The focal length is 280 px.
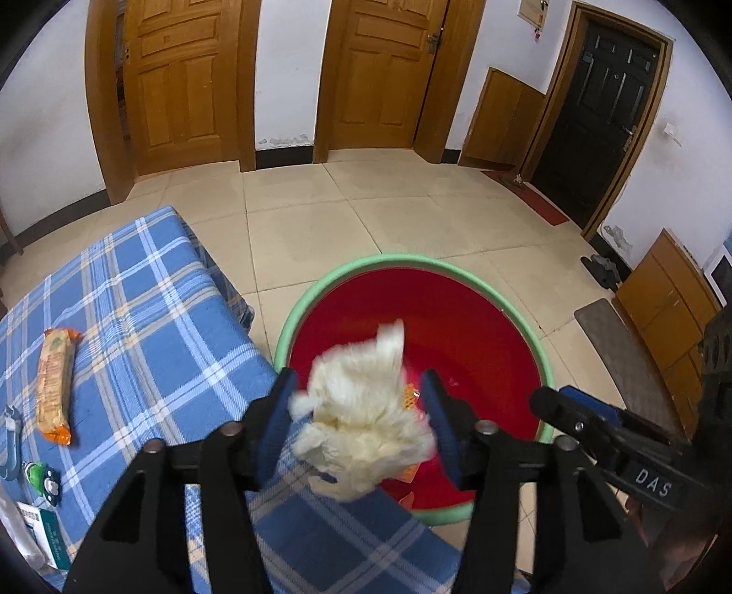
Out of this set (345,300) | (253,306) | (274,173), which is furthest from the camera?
(274,173)

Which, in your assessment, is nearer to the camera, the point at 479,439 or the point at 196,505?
the point at 479,439

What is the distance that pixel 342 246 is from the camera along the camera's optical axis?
1130 millimetres

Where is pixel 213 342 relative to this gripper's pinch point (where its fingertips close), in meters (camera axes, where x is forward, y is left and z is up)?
(0.046, 0.104, 0.006)

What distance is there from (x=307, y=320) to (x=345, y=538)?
0.180m

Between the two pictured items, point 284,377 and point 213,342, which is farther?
point 213,342

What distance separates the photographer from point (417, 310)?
0.337 metres

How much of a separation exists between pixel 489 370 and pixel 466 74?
80.64 inches

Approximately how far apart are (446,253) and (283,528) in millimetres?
1213

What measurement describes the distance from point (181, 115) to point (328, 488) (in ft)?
6.521

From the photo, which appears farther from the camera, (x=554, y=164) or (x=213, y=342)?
(x=554, y=164)

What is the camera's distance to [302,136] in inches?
56.81

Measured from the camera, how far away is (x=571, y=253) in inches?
58.01

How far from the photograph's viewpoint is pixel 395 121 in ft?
5.925

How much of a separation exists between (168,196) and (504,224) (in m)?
1.981

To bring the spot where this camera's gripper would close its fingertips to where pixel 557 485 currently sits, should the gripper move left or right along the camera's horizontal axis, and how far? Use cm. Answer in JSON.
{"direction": "right", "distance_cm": 5.1}

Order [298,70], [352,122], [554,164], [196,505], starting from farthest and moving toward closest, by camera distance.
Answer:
[554,164], [352,122], [298,70], [196,505]

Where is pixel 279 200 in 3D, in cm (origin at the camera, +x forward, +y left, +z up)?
(129.0, 41.3, 50.1)

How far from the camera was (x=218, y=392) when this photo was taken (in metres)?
0.155

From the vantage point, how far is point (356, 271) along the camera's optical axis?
0.887 feet

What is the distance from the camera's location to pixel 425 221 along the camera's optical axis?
4.400ft

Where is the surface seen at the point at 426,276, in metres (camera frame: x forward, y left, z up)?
(0.295, -0.067, 0.027)

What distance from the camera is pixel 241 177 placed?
1410mm

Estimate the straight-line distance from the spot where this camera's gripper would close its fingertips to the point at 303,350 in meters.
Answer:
0.131

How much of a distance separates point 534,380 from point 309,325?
220 mm

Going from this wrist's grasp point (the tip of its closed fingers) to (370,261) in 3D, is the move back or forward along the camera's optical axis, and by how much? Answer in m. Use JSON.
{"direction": "forward", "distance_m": 0.143}

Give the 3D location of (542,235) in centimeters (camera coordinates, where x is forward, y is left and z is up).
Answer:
(153.1, -117.4, 43.4)
